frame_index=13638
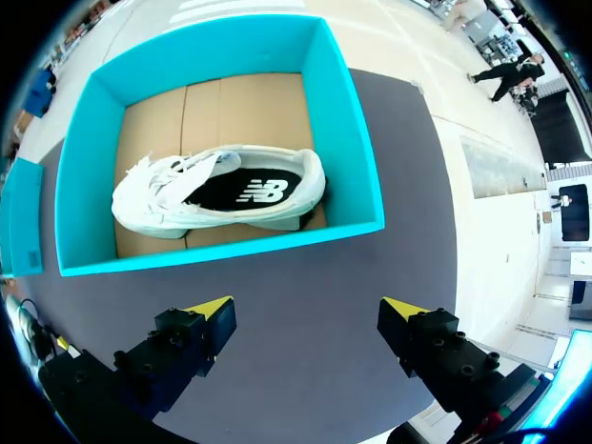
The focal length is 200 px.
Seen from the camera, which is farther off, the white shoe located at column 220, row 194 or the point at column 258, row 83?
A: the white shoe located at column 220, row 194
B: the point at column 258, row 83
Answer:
B
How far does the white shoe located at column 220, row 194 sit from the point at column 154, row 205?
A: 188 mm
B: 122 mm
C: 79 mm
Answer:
C
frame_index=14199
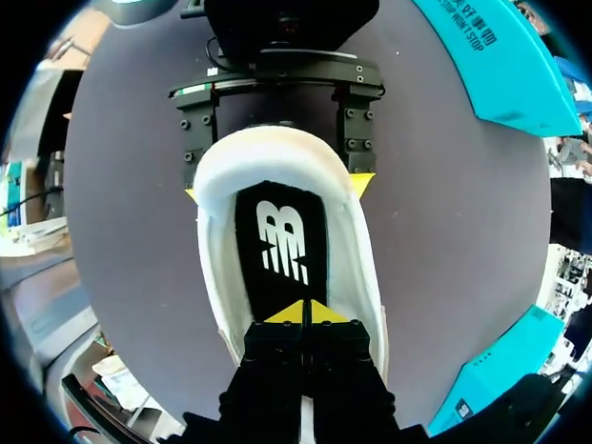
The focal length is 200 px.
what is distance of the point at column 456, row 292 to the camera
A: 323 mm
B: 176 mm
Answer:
B
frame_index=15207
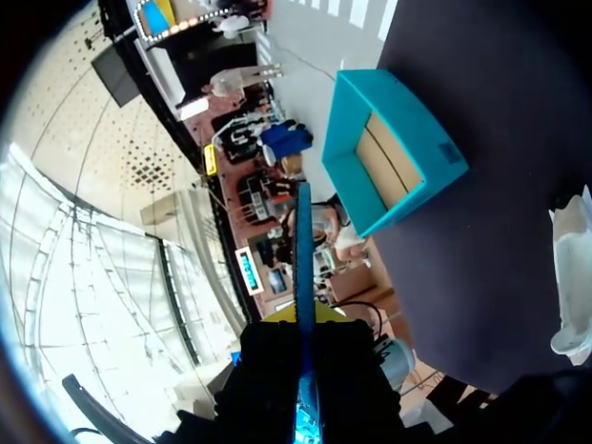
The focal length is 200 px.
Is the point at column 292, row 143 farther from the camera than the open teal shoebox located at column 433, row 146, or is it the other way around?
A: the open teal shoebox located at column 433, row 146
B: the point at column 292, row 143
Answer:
B
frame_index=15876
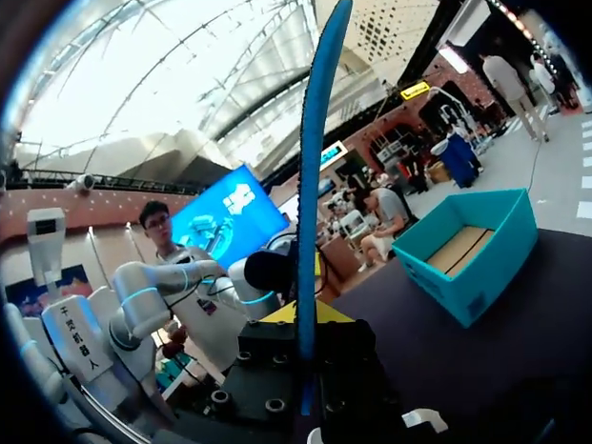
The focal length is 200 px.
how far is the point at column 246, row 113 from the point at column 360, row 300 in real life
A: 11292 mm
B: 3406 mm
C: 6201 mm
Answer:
C
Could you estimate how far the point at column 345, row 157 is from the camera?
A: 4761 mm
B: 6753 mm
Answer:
B
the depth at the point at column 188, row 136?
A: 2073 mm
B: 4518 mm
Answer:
B
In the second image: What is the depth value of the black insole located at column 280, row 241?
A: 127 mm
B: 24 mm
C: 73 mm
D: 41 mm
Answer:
A
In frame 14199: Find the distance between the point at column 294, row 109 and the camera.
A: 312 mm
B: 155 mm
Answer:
B
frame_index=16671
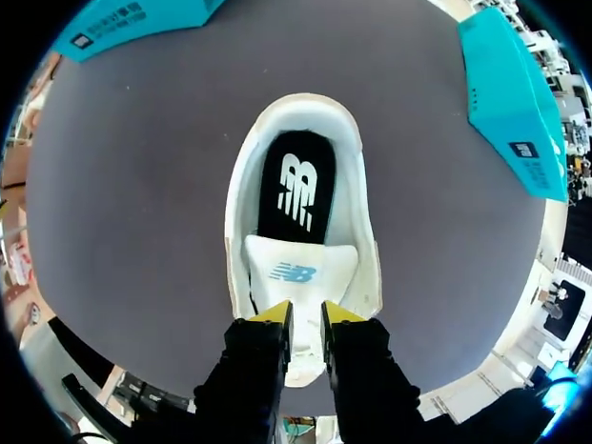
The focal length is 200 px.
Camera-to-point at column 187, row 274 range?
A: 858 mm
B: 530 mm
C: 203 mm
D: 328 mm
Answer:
C
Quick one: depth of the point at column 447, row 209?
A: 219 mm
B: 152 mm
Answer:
A
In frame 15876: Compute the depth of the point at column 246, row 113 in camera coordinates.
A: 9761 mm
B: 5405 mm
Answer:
B
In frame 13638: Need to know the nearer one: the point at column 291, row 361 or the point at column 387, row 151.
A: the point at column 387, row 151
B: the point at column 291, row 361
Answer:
B
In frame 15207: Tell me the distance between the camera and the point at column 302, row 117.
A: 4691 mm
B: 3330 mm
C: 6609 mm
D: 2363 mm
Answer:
B
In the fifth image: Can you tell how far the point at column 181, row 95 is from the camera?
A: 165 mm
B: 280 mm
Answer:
A
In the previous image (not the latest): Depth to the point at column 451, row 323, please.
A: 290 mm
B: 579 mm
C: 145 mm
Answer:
A
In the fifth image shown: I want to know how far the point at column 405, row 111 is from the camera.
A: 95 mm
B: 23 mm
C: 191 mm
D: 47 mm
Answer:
C
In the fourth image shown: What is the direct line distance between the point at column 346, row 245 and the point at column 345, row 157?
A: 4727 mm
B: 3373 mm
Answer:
A
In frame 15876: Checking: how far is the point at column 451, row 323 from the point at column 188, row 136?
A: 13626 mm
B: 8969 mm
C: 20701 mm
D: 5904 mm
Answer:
D
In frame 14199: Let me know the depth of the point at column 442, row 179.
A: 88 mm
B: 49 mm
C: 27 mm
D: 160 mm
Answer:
D
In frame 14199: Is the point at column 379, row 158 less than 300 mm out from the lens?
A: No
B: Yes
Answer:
B
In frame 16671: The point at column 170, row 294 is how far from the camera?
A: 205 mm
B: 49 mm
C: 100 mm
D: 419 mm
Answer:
A
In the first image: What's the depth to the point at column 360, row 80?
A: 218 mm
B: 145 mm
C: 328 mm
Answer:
C
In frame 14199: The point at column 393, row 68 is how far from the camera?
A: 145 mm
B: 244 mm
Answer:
A
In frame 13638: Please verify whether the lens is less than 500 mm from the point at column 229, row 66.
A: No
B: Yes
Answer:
B
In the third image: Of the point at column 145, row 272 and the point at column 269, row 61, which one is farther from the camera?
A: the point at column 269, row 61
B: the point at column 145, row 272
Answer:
B
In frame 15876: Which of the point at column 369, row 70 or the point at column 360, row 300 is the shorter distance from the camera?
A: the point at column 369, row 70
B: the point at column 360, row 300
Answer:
B
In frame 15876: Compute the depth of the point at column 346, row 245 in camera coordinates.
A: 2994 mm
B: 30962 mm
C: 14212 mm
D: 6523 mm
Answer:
A
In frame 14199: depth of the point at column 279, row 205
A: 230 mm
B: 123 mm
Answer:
B
